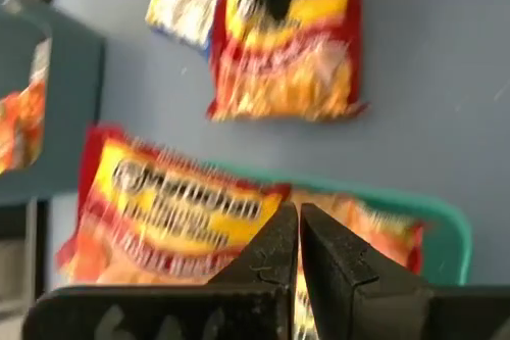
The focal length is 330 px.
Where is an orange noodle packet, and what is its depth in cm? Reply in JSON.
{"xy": [287, 60], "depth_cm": 22.9}
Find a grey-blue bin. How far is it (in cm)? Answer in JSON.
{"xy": [12, 21], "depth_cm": 48.0}
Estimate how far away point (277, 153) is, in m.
0.282
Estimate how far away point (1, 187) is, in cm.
36.8
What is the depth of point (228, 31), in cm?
24.6
